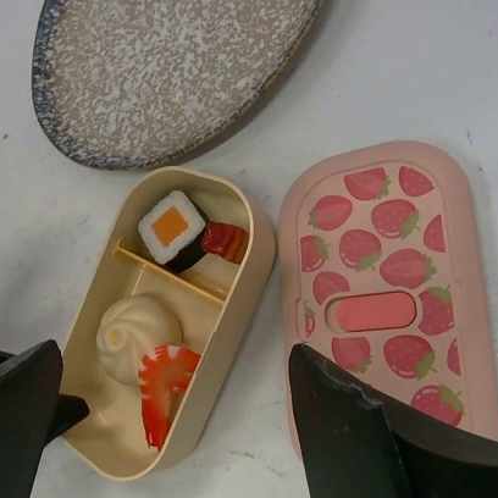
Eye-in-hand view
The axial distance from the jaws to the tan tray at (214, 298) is 10.2 centimeters.
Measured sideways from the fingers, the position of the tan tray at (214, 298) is 1.7 centimeters right.
